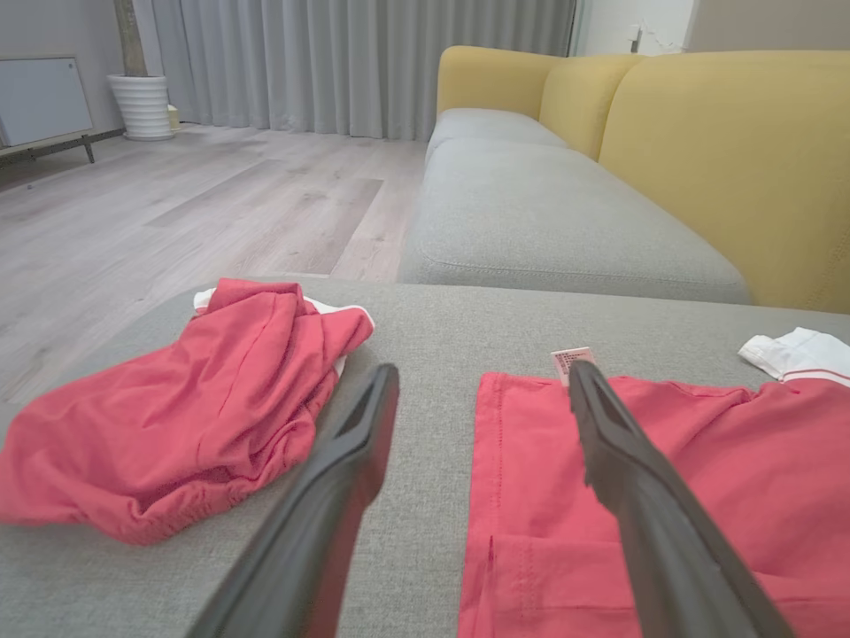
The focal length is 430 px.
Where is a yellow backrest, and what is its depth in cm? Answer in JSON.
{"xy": [799, 159], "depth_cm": 66.1}
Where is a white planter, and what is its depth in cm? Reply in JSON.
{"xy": [142, 106], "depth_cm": 261.7}
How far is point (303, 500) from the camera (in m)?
0.07
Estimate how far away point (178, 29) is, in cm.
304.9
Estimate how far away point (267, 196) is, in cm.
191.8
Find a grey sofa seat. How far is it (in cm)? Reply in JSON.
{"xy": [533, 221], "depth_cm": 72.6}
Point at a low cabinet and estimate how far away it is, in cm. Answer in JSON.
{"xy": [29, 98], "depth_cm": 172.8}
